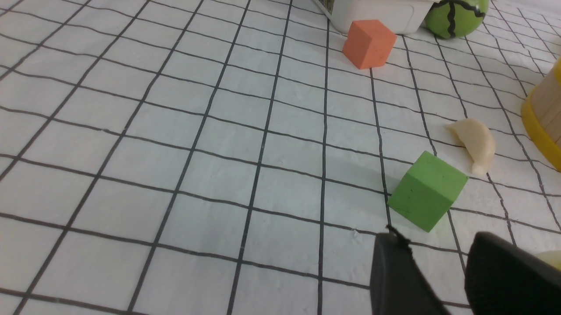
the green cube actual length (centimeters) = 4.8
the green cube real width (centimeters) = 3.4
